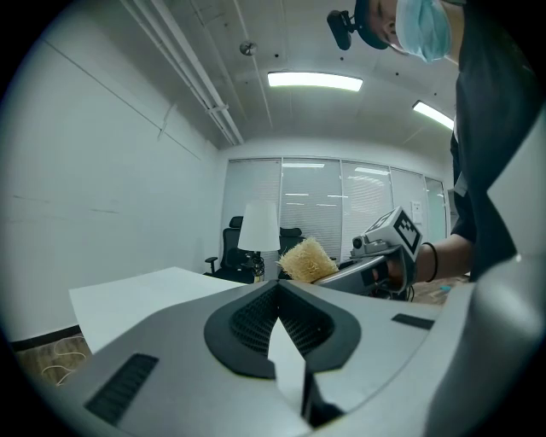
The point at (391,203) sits 205 centimetres from the camera.
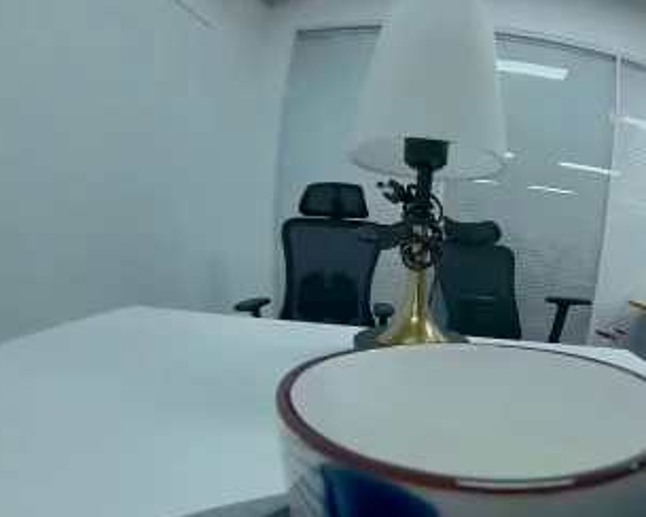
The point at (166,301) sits 187 centimetres from the camera.
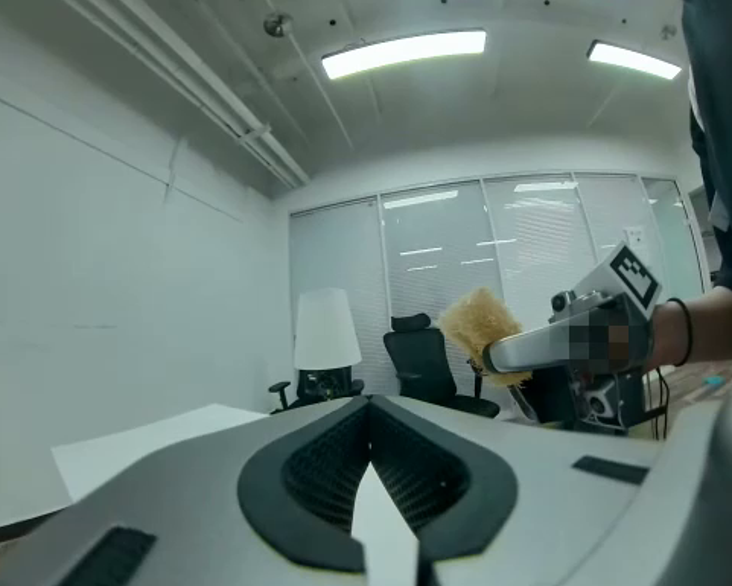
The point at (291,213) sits 271 centimetres from the camera.
